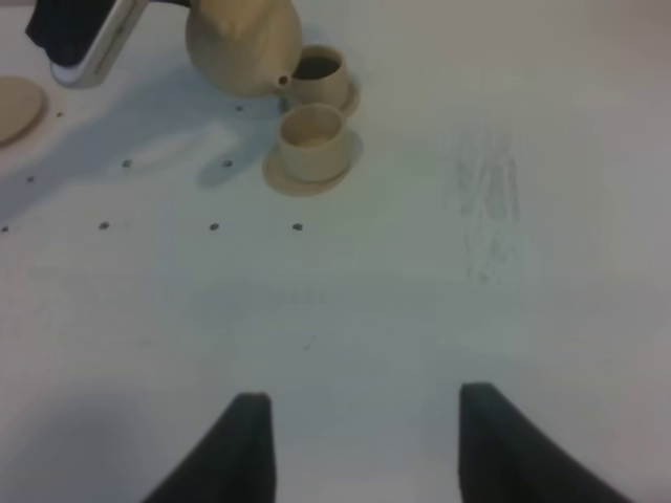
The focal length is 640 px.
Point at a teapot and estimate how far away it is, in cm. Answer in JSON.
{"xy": [243, 42], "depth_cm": 42.9}
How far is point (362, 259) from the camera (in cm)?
44.1
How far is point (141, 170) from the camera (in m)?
0.53
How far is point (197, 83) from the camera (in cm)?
60.9
